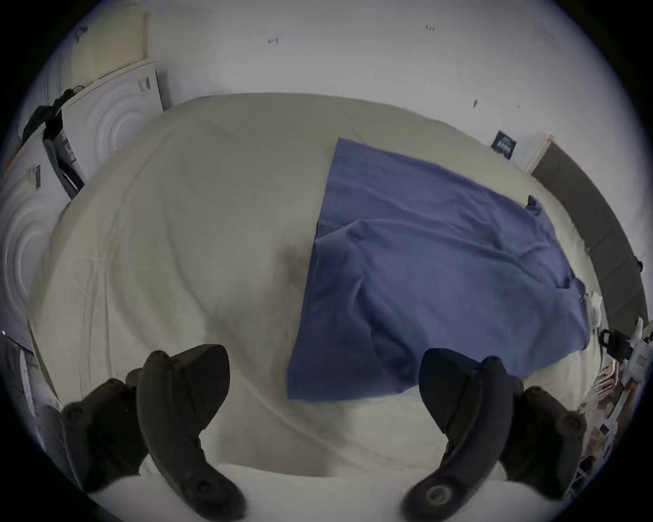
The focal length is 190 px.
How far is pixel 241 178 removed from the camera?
215mm

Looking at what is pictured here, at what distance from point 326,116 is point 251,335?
0.48 meters

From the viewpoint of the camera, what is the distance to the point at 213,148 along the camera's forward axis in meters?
0.26

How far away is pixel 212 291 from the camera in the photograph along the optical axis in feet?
0.46

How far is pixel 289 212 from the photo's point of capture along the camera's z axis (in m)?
0.19

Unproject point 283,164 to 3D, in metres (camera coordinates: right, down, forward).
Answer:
(-0.059, -0.131, 0.236)

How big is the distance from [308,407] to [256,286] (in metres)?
0.10

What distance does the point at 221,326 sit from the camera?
0.13 meters

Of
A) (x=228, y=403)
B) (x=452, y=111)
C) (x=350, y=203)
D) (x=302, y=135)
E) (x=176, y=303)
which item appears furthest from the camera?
(x=452, y=111)

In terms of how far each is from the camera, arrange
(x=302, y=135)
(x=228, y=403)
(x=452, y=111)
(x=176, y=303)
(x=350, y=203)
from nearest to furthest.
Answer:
1. (x=228, y=403)
2. (x=176, y=303)
3. (x=350, y=203)
4. (x=302, y=135)
5. (x=452, y=111)

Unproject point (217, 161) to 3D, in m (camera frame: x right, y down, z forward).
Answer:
(-0.166, -0.152, 0.236)

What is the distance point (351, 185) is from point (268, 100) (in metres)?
0.55

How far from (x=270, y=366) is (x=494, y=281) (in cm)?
25.8

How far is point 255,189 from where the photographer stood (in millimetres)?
205

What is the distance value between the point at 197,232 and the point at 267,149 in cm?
17.7

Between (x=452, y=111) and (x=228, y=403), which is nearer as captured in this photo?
(x=228, y=403)

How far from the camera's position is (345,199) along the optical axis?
20.6 cm

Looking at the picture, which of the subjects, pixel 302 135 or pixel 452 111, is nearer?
pixel 302 135

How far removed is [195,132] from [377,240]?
463mm

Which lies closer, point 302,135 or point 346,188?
point 346,188

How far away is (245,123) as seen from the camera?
326mm

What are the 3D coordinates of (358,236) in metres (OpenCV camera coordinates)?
(0.030, -0.024, 0.178)

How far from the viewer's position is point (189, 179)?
0.21 meters
